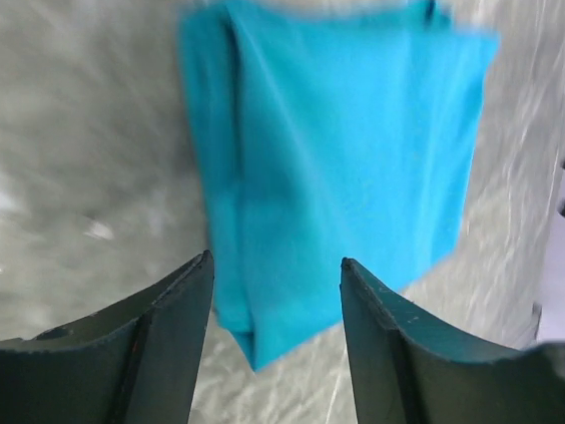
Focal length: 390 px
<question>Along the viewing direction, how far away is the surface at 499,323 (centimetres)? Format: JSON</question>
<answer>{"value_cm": 56.5}</answer>
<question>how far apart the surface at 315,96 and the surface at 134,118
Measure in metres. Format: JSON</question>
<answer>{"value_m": 0.088}</answer>
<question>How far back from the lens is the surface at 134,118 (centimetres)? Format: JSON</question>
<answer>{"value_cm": 17.9}</answer>
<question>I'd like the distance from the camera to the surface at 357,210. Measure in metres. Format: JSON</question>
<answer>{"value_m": 0.234}</answer>
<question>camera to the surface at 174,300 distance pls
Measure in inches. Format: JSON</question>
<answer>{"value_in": 4.0}</answer>
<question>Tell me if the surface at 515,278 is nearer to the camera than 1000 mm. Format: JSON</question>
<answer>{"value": true}</answer>
